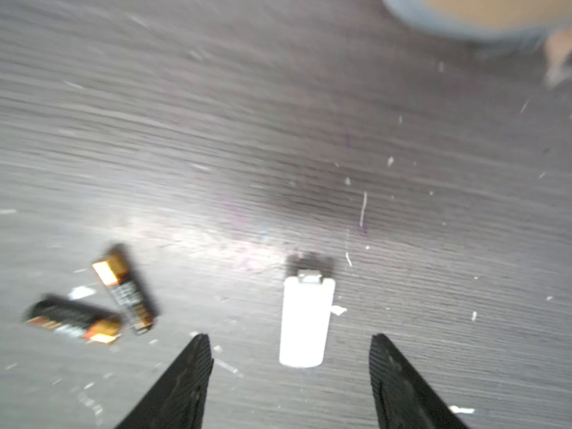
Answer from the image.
Question: Quick one: in the image, is the batteries right of the cover at 307,317 or left of it?
Answer: left

Question: Is the width of the cover at 307,317 larger than 0.05 metres? True or false?
Answer: false

